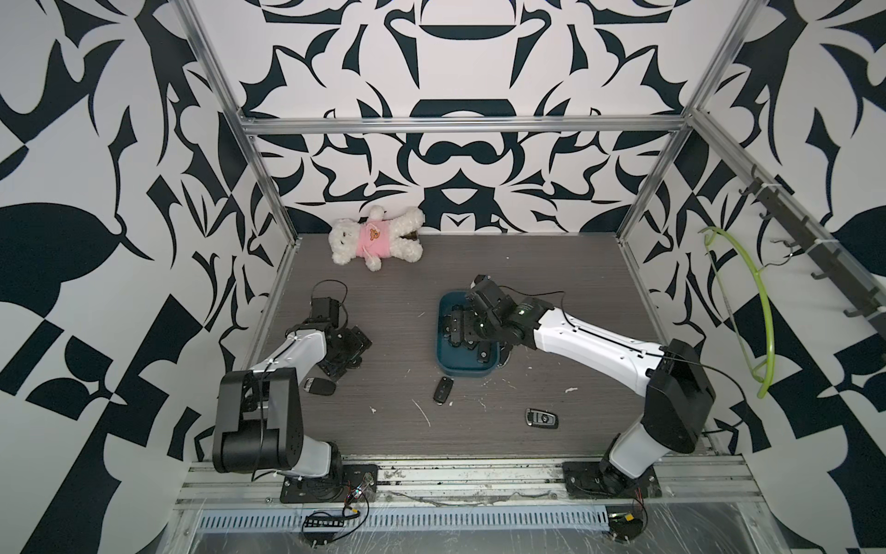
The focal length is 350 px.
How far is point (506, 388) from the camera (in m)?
0.894
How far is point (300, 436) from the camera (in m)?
0.482
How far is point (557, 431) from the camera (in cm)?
82.5
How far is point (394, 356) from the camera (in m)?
1.117
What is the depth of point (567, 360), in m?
0.561
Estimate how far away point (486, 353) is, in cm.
92.5
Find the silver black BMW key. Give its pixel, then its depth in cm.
(540, 418), 82.8 cm
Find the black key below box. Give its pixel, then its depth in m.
(443, 388), 0.873 m
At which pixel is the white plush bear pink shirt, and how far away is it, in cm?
(374, 239), 110.2 cm
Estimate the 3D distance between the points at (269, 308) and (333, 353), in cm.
46.0
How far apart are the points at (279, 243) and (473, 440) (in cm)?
91.1
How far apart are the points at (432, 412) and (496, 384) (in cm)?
17.5
